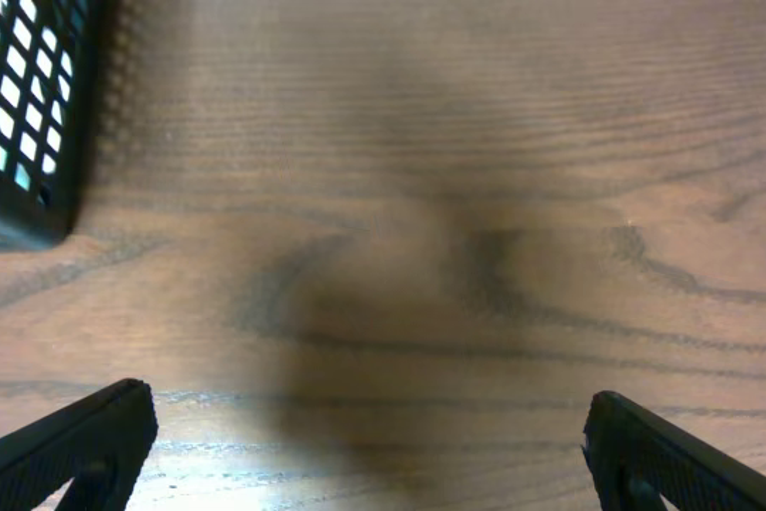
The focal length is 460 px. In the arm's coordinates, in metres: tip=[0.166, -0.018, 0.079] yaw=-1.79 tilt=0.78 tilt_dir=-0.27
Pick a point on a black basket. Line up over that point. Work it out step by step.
Black basket: at (3, 98)
Going straight down, the gripper lands at: (353, 421)
Error right in the picture ≈ -0.119 m
Error up in the picture ≈ 0.099 m
Picture right, in the arm's axes = (cos(yaw), sin(yaw)) = (cos(-1.79), sin(-1.79)) = (-0.217, -0.976)
Picture up, in the arm's axes = (-sin(yaw), cos(yaw)) = (0.976, -0.217)
Move = error right × picture right + error up × picture up = -0.119 × (-0.217, -0.976) + 0.099 × (0.976, -0.217) = (0.122, 0.095) m
Goal = tip + move = (0.166, -0.018) + (0.122, 0.095) = (0.288, 0.077) m
Length of the move = √(0.122² + 0.095²) = 0.155 m
Lined up before moving (within 0.02 m)? 0.155 ≥ 0.02, so no
